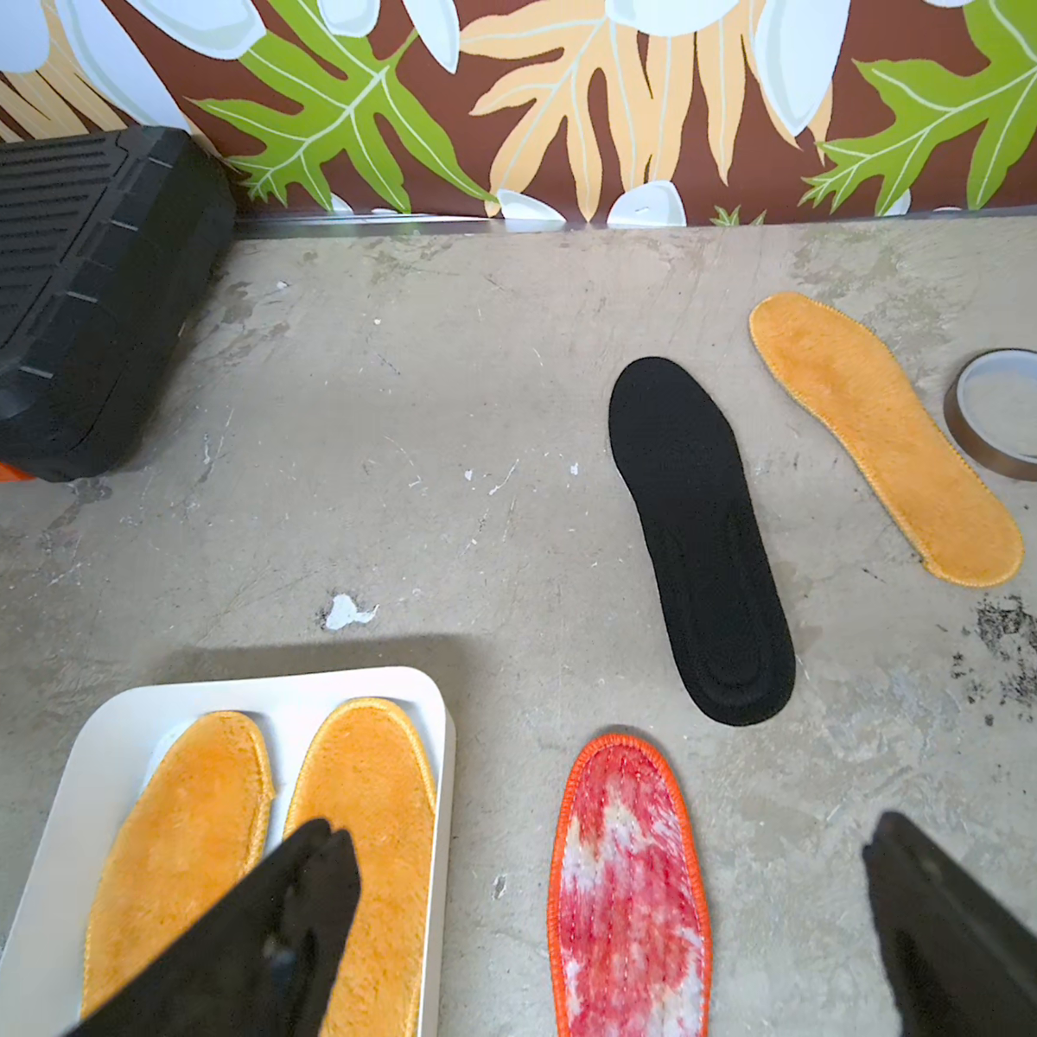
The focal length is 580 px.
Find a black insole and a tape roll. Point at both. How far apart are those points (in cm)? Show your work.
Black insole: at (702, 538), depth ≈ 34.8 cm
Tape roll: at (1023, 411), depth ≈ 37.7 cm
Offset in the image plane ≈ 22.7 cm
Depth offset = 37.7 - 34.8 = 2.9 cm
Distance = √(offset in the image plane² + depth offset²) = √(22.7² + 2.9²) = 22.9 cm
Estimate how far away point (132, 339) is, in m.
0.397
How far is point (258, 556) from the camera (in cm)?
37.3
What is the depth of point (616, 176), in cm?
48.1
